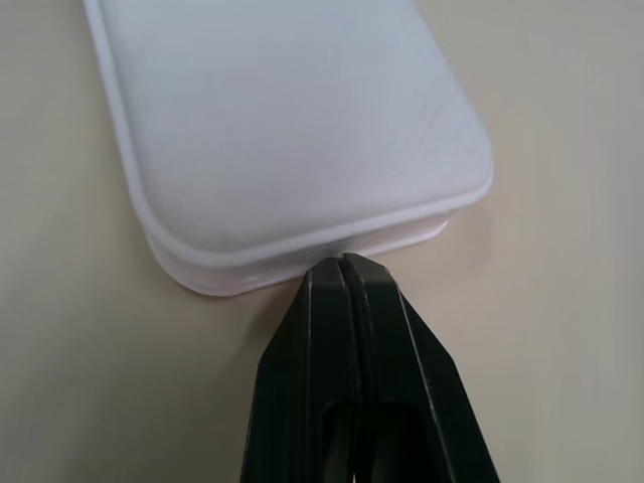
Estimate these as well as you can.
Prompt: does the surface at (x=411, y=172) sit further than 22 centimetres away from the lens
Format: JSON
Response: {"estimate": false}

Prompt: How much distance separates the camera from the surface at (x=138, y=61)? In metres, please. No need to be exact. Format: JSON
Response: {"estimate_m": 0.09}

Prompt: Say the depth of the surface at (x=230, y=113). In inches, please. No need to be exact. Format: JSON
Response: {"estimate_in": 3}

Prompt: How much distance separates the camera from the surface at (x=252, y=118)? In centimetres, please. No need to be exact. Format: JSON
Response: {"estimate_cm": 9}

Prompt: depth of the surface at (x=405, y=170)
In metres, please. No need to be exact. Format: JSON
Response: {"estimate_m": 0.09}

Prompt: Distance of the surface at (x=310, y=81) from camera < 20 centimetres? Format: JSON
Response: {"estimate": true}

